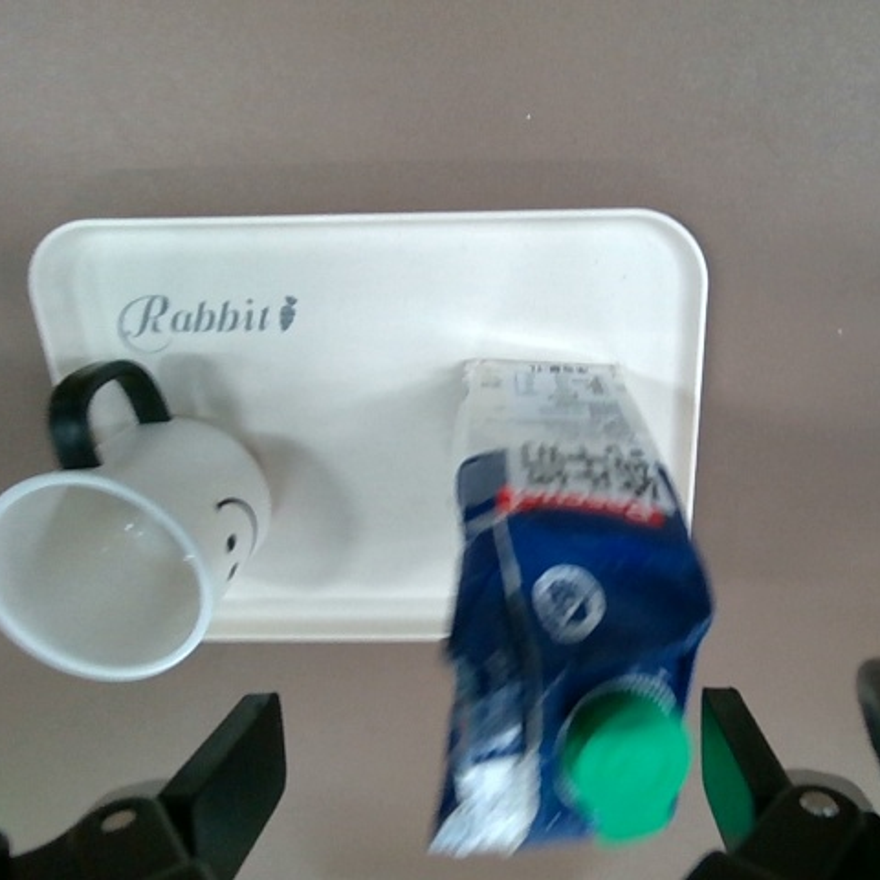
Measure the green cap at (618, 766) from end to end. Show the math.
Actual span ≈ 2.7 cm
Edges: (570, 783), (688, 744)
Span in pixels = sqrt((688 - 570)^2 + (783 - 744)^2) = 124 px
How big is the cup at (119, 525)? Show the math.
Actual span ≈ 11.6 cm
Edges: (39, 659), (185, 418)
Span in pixels = sqrt((185 - 39)^2 + (659 - 418)^2) = 282 px
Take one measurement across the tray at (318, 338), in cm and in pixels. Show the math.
Actual span ≈ 22.0 cm
Edges: (366, 214), (375, 638)
Span in pixels = sqrt((375 - 366)^2 + (638 - 214)^2) = 424 px
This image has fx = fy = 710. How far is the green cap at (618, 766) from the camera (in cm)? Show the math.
Depth = focal length * actual span / span in pixels = 710 * 2.7 / 124 = 15.5 cm
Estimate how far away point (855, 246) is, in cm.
32.2
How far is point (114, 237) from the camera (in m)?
0.32
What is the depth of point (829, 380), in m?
0.34
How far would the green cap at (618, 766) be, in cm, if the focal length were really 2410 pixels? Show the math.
Depth = focal length * actual span / span in pixels = 2410 * 2.7 / 124 = 52.5 cm
